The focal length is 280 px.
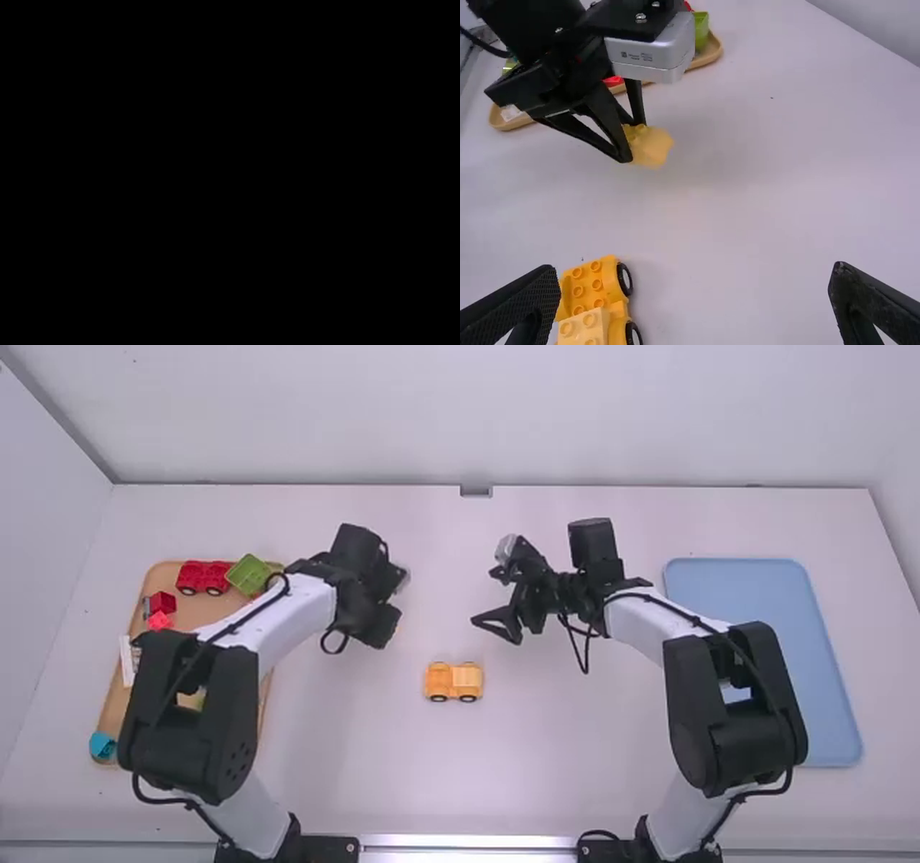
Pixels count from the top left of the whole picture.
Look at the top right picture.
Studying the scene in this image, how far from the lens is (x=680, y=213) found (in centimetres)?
27.7

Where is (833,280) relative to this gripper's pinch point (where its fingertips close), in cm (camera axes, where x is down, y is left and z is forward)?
(-0.1, -4.6, -0.3)

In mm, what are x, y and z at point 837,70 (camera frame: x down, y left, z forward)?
(-140, -194, 372)

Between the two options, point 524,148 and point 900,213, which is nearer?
point 900,213

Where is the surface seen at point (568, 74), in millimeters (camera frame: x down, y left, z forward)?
(-60, 72, 165)

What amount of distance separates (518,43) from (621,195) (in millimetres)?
172

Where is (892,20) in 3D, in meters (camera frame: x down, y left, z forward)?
(-0.216, -0.280, 0.388)

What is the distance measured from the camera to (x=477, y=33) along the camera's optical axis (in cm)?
63.4

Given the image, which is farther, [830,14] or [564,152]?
[830,14]

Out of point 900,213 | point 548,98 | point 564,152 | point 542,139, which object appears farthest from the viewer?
point 542,139

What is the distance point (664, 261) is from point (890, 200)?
206mm

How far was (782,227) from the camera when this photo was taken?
0.817 feet

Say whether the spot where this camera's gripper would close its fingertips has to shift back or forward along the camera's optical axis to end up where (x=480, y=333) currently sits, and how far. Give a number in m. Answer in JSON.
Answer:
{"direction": "back", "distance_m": 0.033}

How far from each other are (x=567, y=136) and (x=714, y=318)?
302 millimetres

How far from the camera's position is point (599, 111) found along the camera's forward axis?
0.19 metres

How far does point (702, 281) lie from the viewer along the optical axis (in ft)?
0.76

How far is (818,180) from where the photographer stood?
0.893 feet

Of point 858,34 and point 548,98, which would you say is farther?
point 858,34

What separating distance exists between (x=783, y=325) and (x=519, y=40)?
255 millimetres

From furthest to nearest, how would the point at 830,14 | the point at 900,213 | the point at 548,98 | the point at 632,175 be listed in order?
the point at 830,14, the point at 632,175, the point at 900,213, the point at 548,98

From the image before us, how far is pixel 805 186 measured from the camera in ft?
0.89

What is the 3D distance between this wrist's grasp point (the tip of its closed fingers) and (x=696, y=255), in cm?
15.6

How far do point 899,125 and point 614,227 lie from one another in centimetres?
31.7

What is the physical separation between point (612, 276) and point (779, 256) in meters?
0.14

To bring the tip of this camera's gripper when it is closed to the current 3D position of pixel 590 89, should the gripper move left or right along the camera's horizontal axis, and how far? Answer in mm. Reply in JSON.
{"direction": "left", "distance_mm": 63}

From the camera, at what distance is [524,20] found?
159 millimetres

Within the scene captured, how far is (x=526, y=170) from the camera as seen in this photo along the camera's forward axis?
1.177 ft
